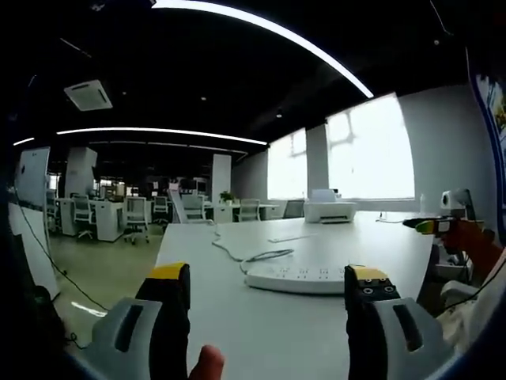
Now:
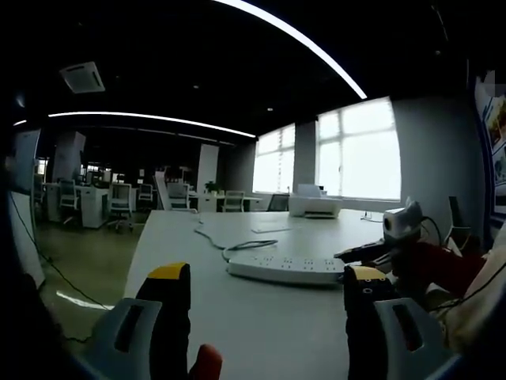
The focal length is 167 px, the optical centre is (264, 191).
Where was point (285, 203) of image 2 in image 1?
[301, 209]
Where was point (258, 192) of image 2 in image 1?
[274, 199]
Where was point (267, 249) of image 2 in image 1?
[284, 259]
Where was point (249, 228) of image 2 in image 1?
[265, 238]
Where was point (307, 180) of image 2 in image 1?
[321, 185]
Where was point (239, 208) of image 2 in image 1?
[255, 216]
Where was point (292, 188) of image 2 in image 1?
[306, 194]
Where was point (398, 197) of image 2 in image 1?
[412, 195]
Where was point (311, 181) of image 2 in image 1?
[325, 185]
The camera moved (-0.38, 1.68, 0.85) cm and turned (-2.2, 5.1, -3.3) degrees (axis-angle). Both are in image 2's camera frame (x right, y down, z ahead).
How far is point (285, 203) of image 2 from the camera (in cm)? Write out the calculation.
Match in image 1: (301, 209)
Lens distortion: small
Corrected for the turn = (301, 209) rotated by (2.2, -5.1, 3.3) degrees = (285, 204)
Disparity in y = 204 - 203 = 1 px, too small to triangulate
Depth ≈ 318.5 cm
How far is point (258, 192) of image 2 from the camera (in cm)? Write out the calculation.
Match in image 1: (274, 199)
Lens distortion: small
Corrected for the turn = (274, 199) rotated by (2.2, -5.1, 3.3) degrees = (259, 193)
Disparity in x = 259 - 258 = 1 px, too small to triangulate
Depth ≈ 488.6 cm
